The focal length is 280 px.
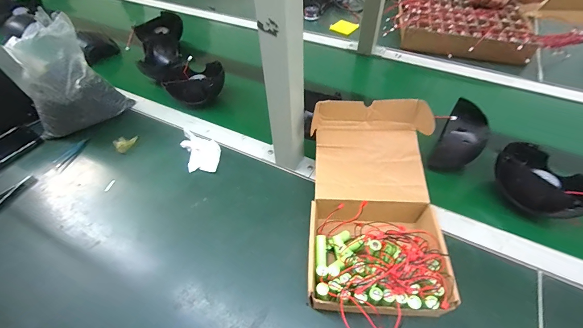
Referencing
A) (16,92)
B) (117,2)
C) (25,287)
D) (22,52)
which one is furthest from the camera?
(117,2)

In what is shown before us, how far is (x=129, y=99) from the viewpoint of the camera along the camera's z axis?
0.637 m

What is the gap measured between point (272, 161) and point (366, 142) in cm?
16.9

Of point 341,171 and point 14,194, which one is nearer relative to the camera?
point 341,171

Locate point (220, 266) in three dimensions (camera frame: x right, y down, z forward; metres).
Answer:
(-0.102, 0.146, 0.401)

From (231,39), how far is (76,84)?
95.3 cm

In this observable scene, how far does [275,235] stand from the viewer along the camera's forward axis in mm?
428

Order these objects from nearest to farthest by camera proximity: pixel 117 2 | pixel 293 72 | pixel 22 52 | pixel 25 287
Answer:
pixel 293 72 < pixel 25 287 < pixel 22 52 < pixel 117 2

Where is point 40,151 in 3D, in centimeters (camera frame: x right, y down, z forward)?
(-50.2, -2.4, 56.6)

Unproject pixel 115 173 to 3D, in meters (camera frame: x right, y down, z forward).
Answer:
(-0.322, 0.018, 0.517)

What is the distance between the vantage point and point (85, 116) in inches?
22.25

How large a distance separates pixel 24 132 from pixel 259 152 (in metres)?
0.512

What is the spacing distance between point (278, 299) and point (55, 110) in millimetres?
530

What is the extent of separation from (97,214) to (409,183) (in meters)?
0.499

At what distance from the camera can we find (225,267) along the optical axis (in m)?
0.400

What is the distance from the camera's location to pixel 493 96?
776 millimetres

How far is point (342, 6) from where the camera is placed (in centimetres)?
93.4

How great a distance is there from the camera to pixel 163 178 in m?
0.499

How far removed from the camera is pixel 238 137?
562 millimetres

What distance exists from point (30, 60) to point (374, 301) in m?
0.650

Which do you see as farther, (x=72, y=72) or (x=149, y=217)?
(x=72, y=72)

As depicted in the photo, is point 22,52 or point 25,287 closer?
point 25,287

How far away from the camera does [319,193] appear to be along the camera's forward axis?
0.407 metres
